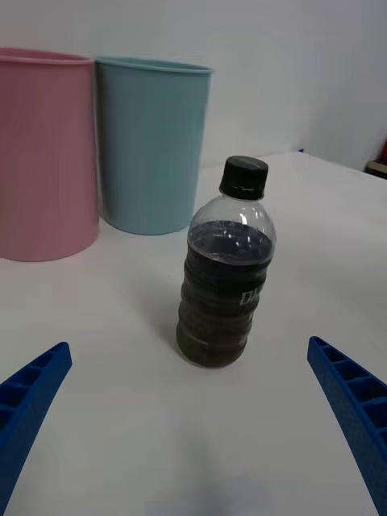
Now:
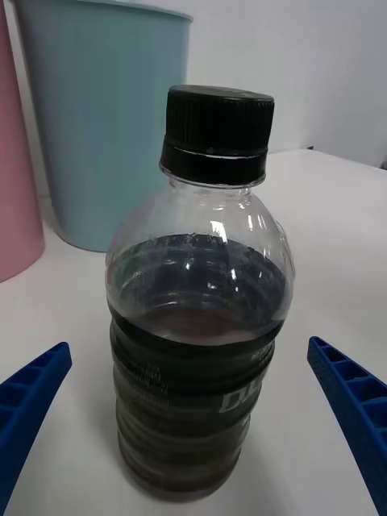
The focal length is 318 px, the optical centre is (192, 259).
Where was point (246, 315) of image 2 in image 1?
[254, 253]
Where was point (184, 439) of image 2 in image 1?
[222, 319]
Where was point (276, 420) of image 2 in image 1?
[266, 333]
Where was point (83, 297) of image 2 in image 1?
[135, 265]
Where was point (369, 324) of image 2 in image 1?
[330, 285]
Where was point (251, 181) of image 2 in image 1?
[258, 198]
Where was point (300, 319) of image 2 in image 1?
[284, 281]
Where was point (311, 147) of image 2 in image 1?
[302, 150]
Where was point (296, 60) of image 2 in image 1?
[289, 78]
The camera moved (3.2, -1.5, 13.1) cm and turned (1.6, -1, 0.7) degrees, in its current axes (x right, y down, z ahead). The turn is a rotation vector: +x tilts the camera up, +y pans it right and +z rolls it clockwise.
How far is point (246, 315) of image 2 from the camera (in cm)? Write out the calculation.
Same point in image 1: (254, 253)
Lens distortion: small
Corrected for the turn = (254, 253) rotated by (-1.6, 1, -0.7) degrees = (260, 261)
Shift in y = 261 − 315 = -54 px
Pixels from centre = 261 − 259 = 2 px
Depth = (focal length × move down − pixels from centre × move ahead) / shift = (318 × (-1.5) − 2 × 13.1) / (-54) = (-477 − 26.2) / (-54) = -503.2 / (-54) = 9.3 cm
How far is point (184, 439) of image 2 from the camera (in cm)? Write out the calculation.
Same point in image 1: (222, 319)
Lens distortion: small
Corrected for the turn = (222, 319) rotated by (-1.6, 1, -0.7) degrees = (229, 328)
Shift in y = 328 − 439 = -111 px
Pixels from centre = 328 − 259 = 69 px
Depth = (focal length × move down − pixels from centre × move ahead) / shift = (318 × (-1.5) − 69 × 13.1) / (-111) = (-477 − 903.9) / (-111) = -1380.9 / (-111) = 12.4 cm
